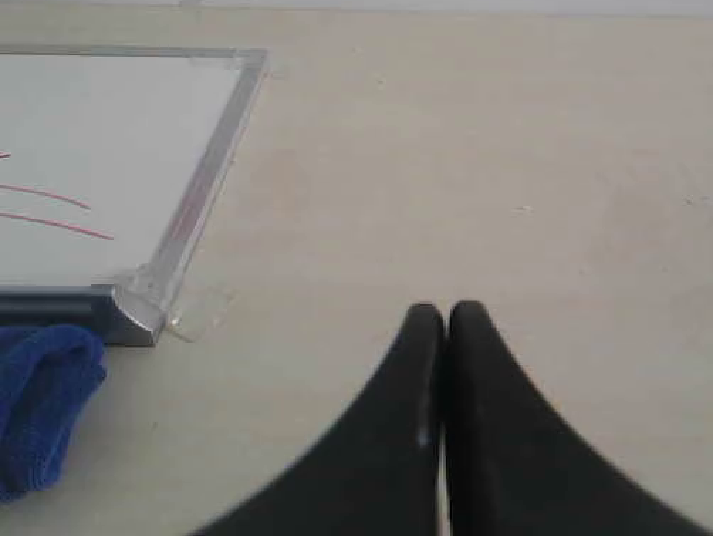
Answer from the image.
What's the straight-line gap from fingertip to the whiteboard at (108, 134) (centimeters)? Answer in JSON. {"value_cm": 42.8}
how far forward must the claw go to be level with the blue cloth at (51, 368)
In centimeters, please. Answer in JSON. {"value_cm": 14.3}
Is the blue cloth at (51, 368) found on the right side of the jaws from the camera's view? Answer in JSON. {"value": false}
